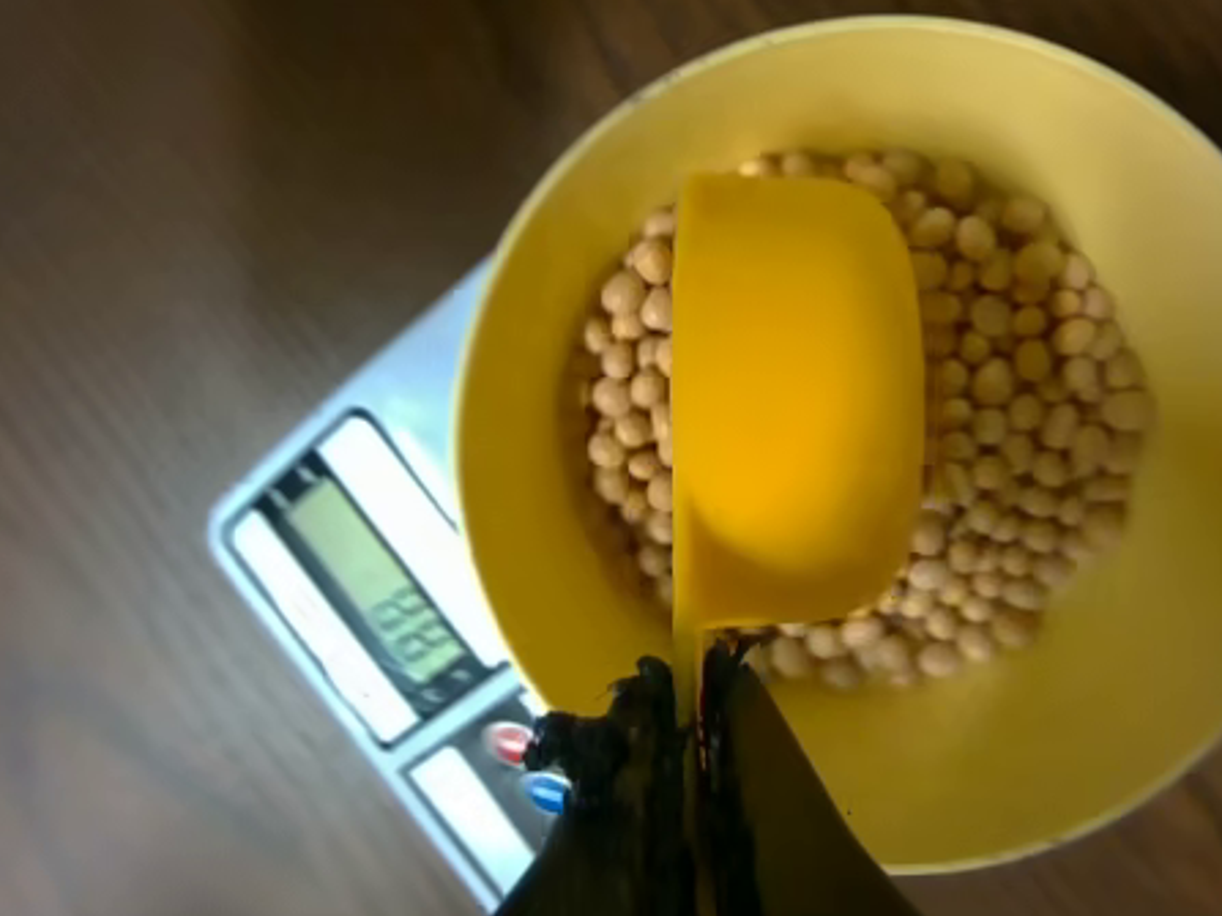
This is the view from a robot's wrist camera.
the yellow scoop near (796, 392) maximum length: 5.3 centimetres.
